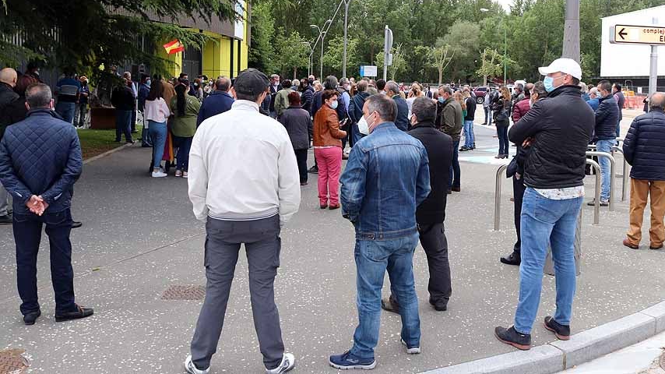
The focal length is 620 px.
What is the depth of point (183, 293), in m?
5.293
